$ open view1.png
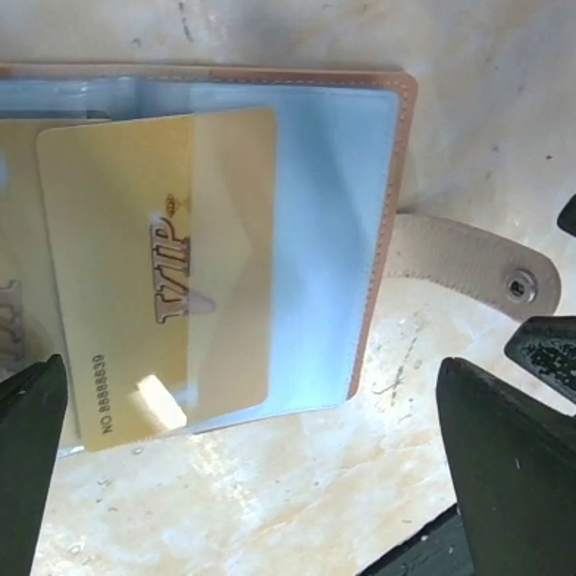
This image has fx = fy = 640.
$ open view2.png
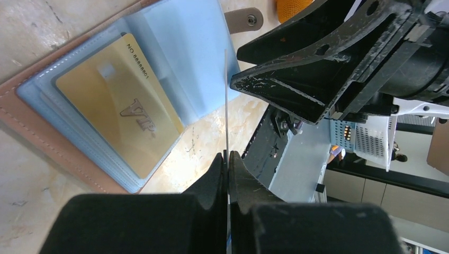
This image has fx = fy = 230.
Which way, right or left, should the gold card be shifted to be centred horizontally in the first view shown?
right
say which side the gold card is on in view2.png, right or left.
left
